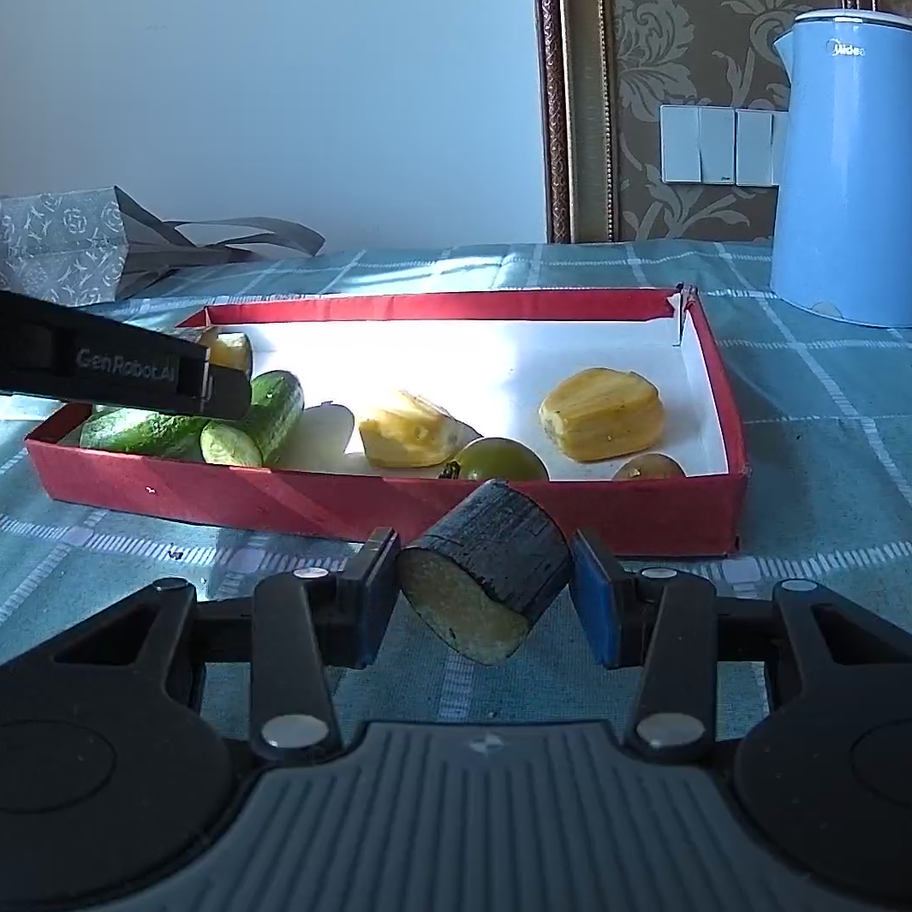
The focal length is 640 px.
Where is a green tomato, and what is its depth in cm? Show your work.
Pixel: (491, 459)
Edge pixels: (453, 457), (541, 459)
Size in pixels = sqrt((541 - 453)^2 + (459 - 457)^2) = 88 px
Physical size ≈ 3.1 cm
Distance from the camera = focal length * physical size / size in pixels = 640 * 3.1 / 88 = 22.5 cm
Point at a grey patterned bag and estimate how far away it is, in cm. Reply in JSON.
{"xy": [78, 246], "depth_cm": 55.0}
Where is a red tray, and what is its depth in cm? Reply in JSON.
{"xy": [687, 516], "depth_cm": 20.1}
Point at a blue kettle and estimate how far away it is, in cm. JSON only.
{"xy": [867, 230], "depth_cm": 39.0}
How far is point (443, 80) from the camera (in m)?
0.699
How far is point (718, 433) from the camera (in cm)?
25.2
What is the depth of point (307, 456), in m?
0.285
